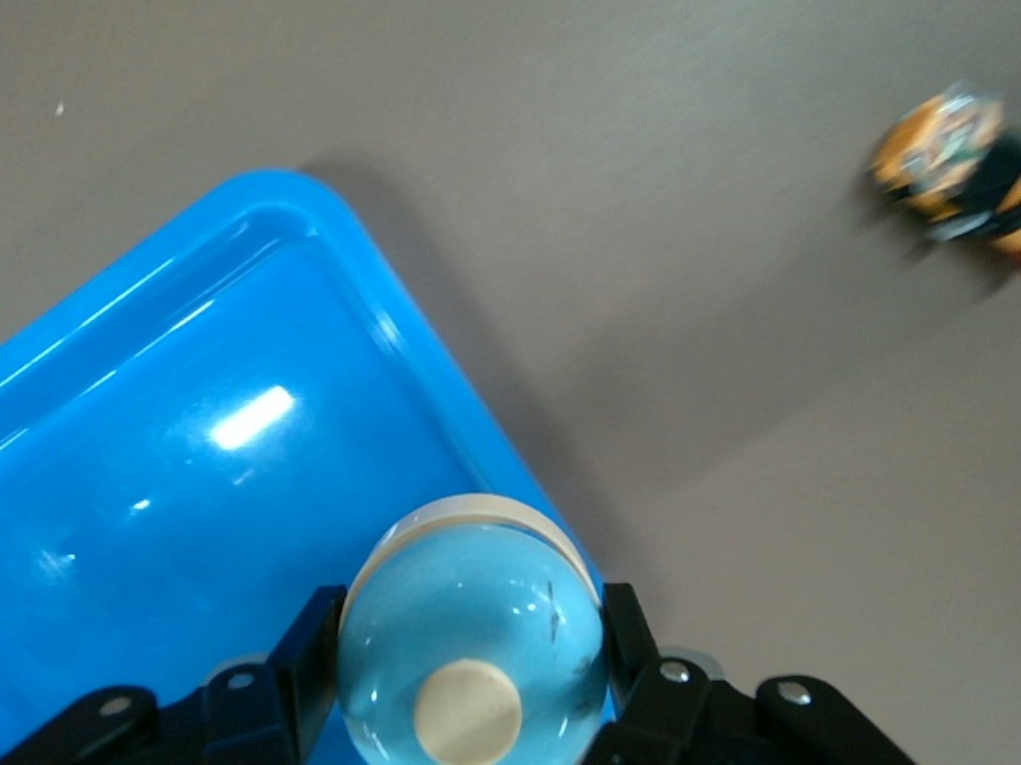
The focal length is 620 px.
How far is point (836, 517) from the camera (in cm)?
27.2
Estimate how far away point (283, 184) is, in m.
0.222
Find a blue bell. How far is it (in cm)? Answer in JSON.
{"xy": [474, 639], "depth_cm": 12.3}
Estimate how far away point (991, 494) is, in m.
0.269
